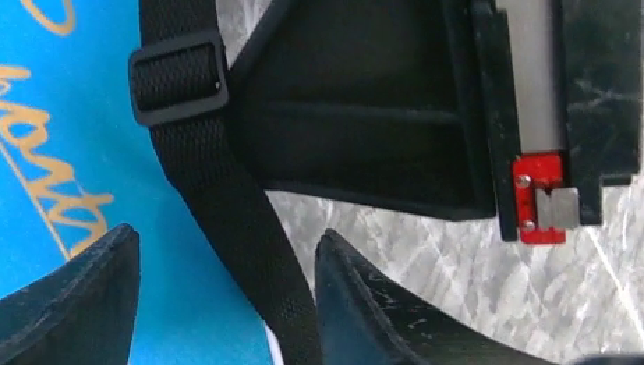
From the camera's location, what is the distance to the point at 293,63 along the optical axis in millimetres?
129

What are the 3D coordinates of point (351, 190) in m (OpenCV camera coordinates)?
(0.006, 0.002, 0.139)

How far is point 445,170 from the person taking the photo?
5.10 inches

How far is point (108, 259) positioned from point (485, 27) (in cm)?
7.9

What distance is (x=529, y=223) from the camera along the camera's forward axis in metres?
0.11

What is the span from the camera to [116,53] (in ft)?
0.63

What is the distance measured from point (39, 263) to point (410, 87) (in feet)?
0.45

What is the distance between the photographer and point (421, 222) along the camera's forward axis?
27.2cm

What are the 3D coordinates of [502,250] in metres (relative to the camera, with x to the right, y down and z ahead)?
(0.082, 0.031, 0.288)

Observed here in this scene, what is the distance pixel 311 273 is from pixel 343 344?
0.15 meters

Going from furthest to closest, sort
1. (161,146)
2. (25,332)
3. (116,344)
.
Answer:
1. (161,146)
2. (116,344)
3. (25,332)

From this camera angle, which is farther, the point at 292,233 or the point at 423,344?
the point at 292,233

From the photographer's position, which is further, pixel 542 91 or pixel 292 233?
pixel 292 233

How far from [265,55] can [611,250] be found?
243mm

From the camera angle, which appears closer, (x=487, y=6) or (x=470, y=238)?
(x=487, y=6)

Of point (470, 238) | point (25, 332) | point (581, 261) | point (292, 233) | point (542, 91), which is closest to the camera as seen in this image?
point (25, 332)

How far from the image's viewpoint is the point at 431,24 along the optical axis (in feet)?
0.38

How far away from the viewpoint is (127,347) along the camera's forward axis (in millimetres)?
130

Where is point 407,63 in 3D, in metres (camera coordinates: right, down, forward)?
(0.017, -0.024, 0.122)

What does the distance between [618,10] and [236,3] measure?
0.583 ft

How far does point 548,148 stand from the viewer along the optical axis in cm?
10.4

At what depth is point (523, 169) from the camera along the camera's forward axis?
4.19 inches
